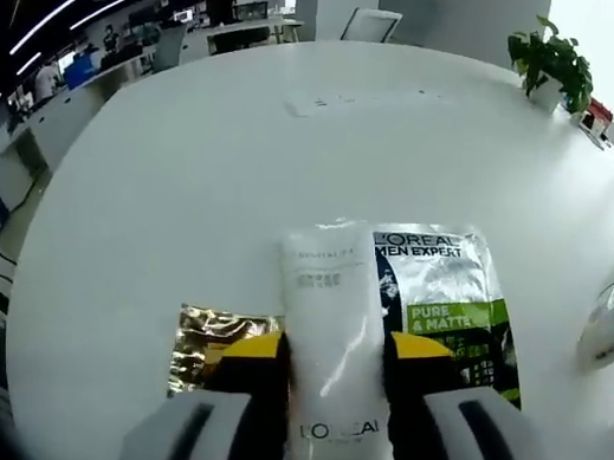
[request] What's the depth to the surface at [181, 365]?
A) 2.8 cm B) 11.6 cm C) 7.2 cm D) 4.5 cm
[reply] B) 11.6 cm
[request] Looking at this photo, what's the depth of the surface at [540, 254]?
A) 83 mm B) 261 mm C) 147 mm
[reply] C) 147 mm
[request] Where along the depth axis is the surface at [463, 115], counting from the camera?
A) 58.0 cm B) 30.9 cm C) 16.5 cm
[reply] B) 30.9 cm
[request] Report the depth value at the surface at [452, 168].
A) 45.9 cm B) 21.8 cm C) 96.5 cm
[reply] B) 21.8 cm
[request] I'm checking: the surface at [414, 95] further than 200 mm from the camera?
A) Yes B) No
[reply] A) Yes
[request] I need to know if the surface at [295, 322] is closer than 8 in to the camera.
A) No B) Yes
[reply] B) Yes
